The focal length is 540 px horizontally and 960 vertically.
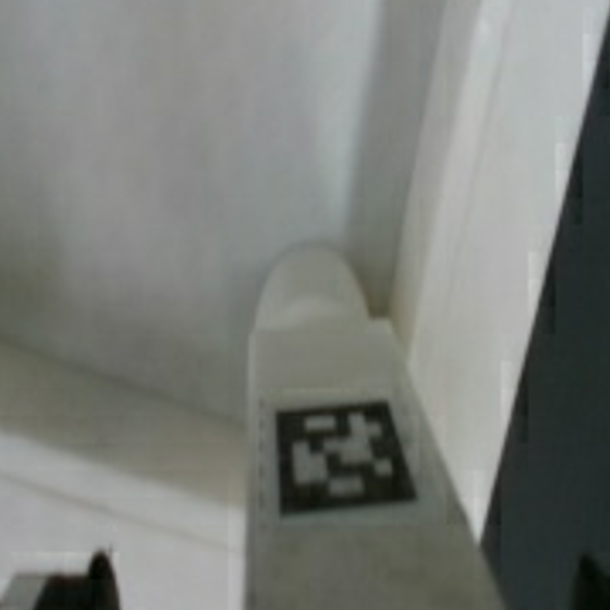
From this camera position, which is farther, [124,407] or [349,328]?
[124,407]

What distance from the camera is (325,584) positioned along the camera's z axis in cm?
7.2

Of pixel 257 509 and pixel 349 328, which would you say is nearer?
pixel 257 509

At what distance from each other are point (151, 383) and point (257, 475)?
0.076 meters

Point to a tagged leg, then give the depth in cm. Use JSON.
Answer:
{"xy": [345, 465], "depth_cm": 8.8}

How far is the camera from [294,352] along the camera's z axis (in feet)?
0.371

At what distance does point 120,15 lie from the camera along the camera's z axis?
136 millimetres

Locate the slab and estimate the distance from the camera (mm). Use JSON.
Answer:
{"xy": [134, 192], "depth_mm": 145}

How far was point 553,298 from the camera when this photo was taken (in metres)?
0.157

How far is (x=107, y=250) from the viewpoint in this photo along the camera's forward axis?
0.483 ft

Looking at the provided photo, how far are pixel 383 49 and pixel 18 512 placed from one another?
0.112 meters

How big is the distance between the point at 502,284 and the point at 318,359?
0.151 feet

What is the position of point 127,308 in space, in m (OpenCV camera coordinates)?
(-0.049, 0.001, 0.151)

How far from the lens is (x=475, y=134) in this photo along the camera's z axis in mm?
119

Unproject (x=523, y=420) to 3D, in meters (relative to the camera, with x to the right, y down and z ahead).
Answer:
(0.067, 0.020, 0.164)

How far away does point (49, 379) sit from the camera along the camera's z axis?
146mm

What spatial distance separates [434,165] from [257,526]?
0.072 metres

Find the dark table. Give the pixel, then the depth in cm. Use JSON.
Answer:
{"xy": [594, 328], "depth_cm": 15.9}

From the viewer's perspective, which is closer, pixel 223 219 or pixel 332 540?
pixel 332 540

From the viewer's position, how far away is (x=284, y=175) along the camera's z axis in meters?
0.146
